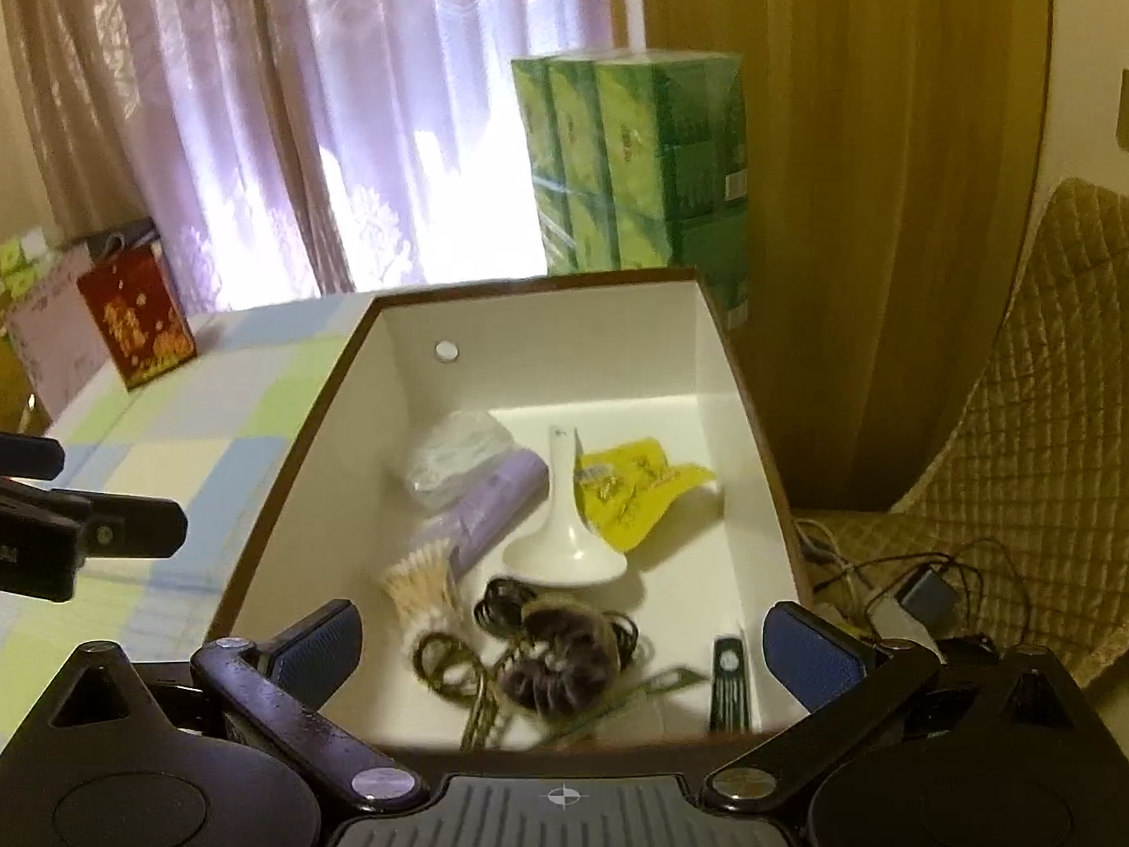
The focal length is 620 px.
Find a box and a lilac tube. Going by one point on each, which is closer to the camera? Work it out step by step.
Box: at (616, 359), depth: about 47.2 cm
Lilac tube: at (475, 522), depth: about 39.4 cm
Comparison: 39.4 < 47.2
Closer to the camera: lilac tube
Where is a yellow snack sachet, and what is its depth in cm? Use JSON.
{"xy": [630, 485], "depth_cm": 39.4}
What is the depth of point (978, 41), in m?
0.450
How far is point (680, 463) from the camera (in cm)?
43.8
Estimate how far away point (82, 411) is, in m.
0.607
